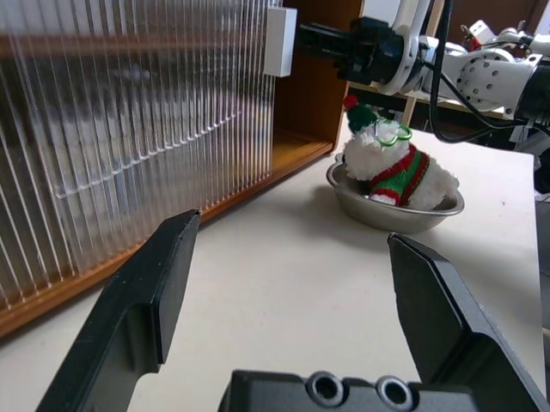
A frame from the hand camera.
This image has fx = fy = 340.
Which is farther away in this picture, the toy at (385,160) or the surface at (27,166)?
the toy at (385,160)

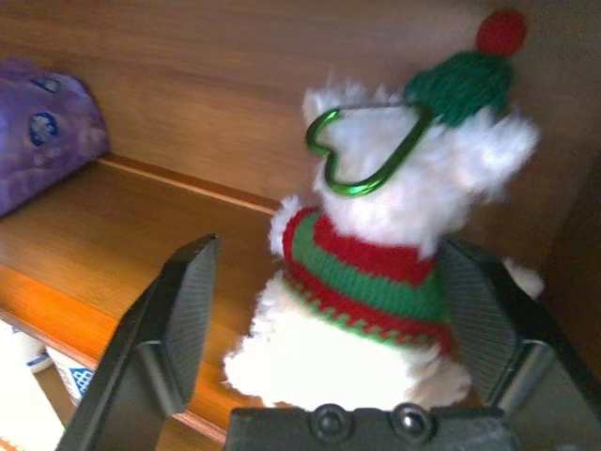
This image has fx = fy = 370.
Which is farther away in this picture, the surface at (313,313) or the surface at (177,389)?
the surface at (313,313)

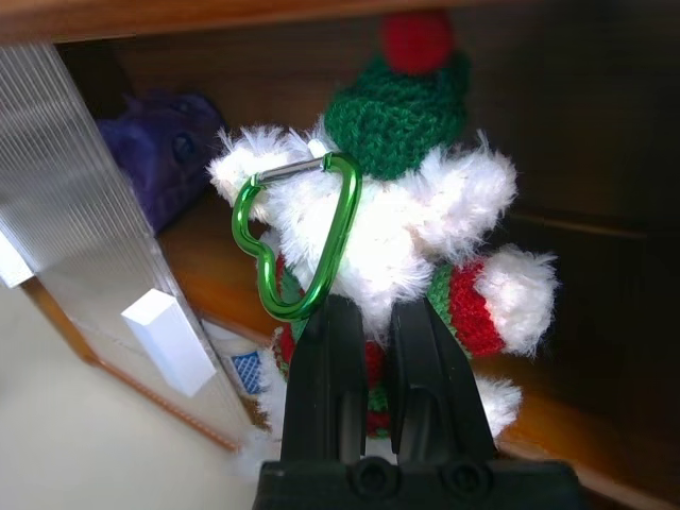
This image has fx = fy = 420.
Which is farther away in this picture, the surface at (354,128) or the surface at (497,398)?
the surface at (497,398)

